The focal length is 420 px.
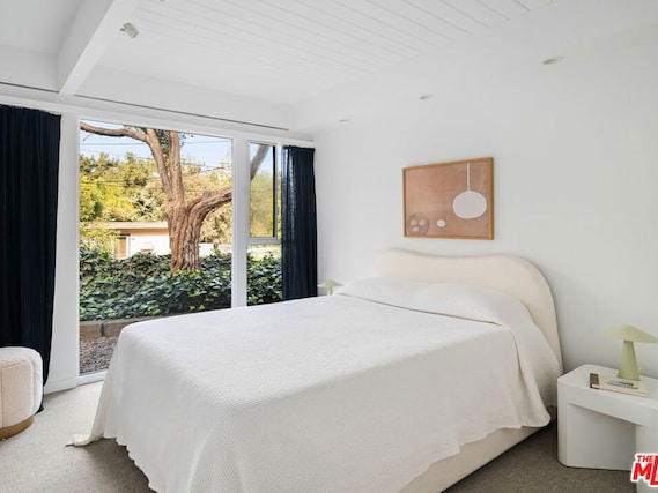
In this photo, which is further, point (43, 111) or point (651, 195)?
point (43, 111)

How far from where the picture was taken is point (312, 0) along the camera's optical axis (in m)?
2.27

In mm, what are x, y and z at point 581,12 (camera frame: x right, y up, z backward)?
(1342, 1251, -2294)

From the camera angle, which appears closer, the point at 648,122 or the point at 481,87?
the point at 648,122

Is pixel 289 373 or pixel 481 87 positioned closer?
pixel 289 373

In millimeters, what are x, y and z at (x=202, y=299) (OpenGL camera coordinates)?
(-1352, -570, -4490)

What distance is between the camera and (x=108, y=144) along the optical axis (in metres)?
3.78

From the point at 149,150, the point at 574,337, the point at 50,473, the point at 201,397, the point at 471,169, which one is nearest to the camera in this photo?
the point at 201,397

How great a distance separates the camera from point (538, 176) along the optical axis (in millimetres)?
2815

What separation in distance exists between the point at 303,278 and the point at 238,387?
282 cm

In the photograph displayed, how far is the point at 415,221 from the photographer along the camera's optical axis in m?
3.54

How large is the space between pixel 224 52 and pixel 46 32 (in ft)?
3.69

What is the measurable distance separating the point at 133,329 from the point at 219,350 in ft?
2.24

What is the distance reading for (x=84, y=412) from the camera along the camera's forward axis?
2.78 meters

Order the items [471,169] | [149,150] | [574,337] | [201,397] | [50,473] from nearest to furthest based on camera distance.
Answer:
[201,397] → [50,473] → [574,337] → [471,169] → [149,150]

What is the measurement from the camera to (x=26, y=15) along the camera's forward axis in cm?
246

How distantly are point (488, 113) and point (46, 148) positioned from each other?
317 cm

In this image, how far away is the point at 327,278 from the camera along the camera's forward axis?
174 inches

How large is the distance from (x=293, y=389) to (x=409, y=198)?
7.82 feet

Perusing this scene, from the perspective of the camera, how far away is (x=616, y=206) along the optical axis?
2.47m

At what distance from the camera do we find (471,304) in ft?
8.63

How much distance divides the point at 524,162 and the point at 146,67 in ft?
9.37

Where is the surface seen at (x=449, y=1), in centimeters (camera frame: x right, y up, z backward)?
(65, 132, -230)
